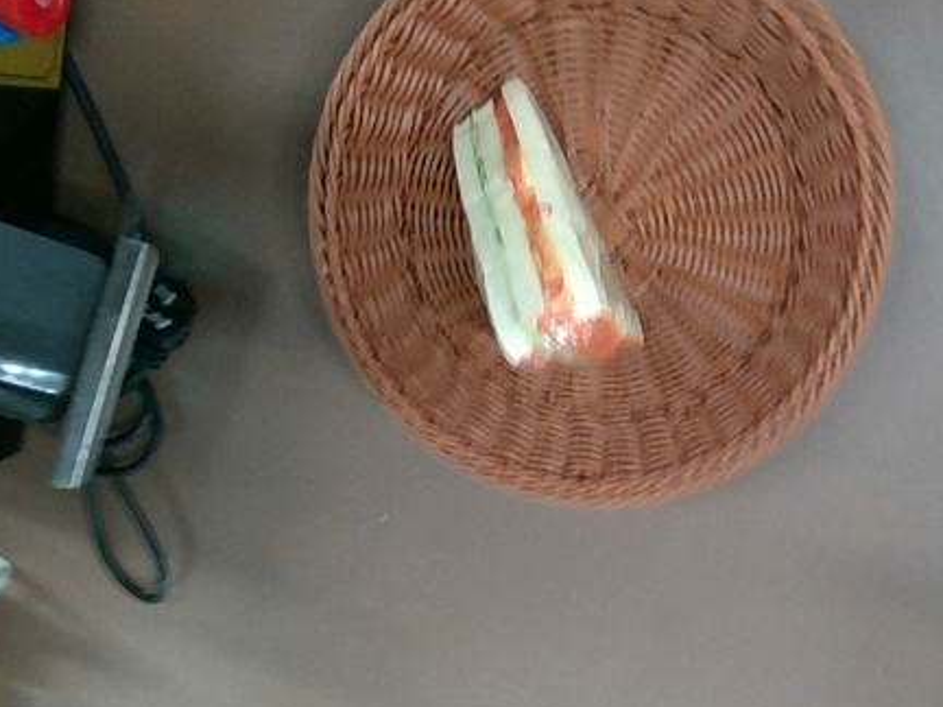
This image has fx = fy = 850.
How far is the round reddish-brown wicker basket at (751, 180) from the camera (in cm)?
42.3
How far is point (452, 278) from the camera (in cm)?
47.9
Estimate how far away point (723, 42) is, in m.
0.422
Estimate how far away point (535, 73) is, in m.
0.436
